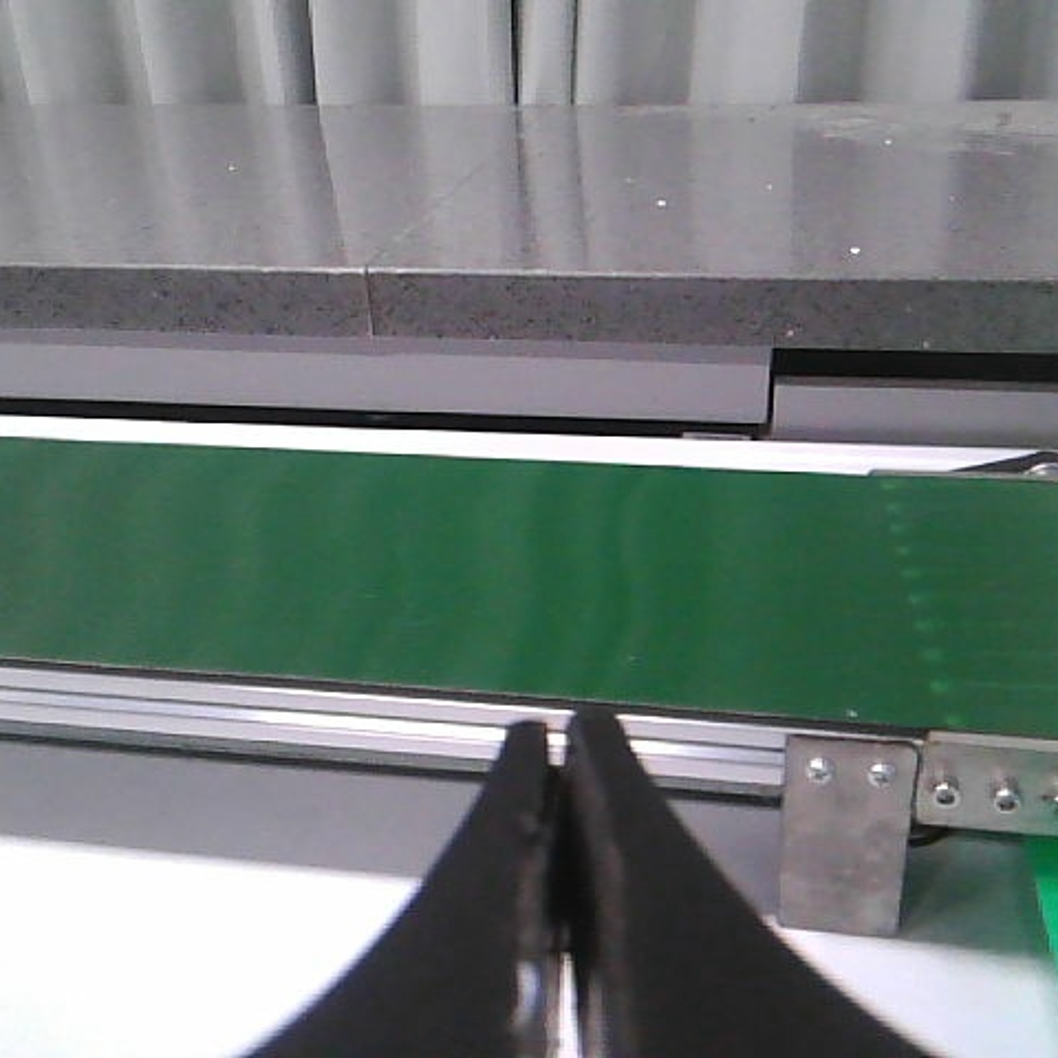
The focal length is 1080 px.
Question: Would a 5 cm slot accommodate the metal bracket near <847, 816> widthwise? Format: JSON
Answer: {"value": true}

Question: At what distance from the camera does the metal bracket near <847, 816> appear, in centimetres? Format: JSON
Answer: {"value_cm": 29.6}

